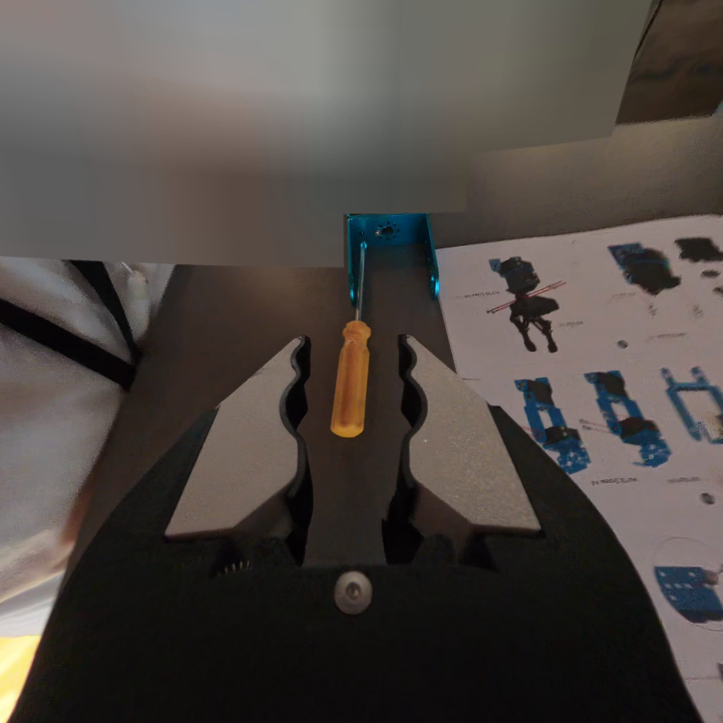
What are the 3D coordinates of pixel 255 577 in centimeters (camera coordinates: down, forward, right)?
(3.5, 5.1, -1.7)

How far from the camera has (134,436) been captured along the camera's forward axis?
0.597 ft

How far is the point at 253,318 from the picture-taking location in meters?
0.22

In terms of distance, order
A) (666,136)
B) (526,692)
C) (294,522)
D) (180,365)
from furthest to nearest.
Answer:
1. (666,136)
2. (180,365)
3. (294,522)
4. (526,692)

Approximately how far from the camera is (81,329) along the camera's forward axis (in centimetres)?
18.1

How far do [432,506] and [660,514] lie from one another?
0.496 ft

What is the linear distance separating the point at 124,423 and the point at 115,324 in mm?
63

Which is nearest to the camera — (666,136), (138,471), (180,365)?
(138,471)

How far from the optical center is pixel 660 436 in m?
0.16

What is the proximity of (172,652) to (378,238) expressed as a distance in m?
0.24

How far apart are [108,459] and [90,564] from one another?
15.2 cm

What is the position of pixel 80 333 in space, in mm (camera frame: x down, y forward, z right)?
(-16, 180, -157)

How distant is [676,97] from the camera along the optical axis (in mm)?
1789

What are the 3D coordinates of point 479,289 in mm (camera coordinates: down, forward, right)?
(-49, 218, 79)

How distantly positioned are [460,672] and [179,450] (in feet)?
0.23

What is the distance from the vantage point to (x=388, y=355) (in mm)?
198

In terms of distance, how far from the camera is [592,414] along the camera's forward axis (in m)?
0.17

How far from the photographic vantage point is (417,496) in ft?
0.23

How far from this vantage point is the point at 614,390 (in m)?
0.18

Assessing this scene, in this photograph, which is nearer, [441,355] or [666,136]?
[441,355]

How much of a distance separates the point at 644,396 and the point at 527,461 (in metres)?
0.15

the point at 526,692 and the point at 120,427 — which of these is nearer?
the point at 526,692

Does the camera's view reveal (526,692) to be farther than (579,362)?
No
